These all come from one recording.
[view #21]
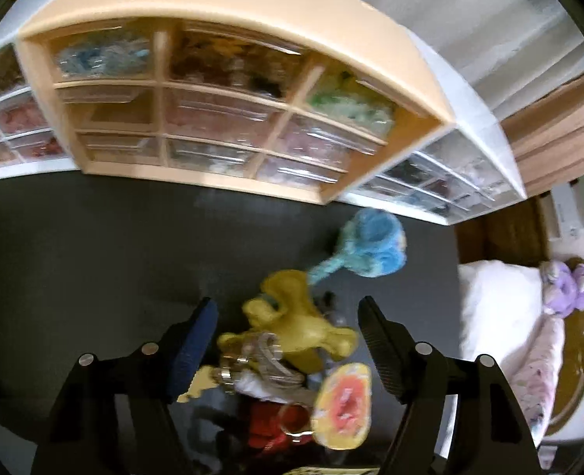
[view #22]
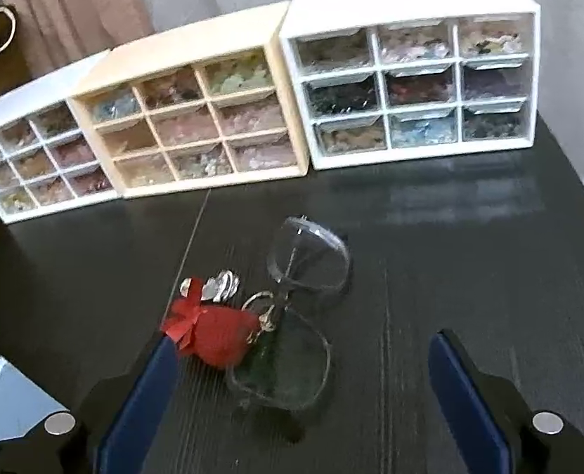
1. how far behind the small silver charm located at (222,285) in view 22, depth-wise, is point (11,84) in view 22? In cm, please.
approx. 31.4 centimetres
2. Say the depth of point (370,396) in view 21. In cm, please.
approx. 16.4 centimetres
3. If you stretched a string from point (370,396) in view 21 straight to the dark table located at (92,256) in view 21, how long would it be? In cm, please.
approx. 23.3 centimetres
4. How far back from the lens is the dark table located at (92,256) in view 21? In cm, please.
approx. 10.8 centimetres
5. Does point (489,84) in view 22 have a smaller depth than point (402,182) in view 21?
no
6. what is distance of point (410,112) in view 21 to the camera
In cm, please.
approx. 9.2 centimetres
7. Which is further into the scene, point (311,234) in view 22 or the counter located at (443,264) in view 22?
point (311,234) in view 22
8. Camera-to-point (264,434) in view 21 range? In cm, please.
approx. 10.1 centimetres
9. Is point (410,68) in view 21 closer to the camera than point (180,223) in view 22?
yes
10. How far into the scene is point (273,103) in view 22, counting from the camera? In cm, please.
approx. 30.8 centimetres
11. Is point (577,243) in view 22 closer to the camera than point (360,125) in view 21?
no
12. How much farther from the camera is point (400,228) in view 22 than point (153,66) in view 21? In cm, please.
21.7 centimetres
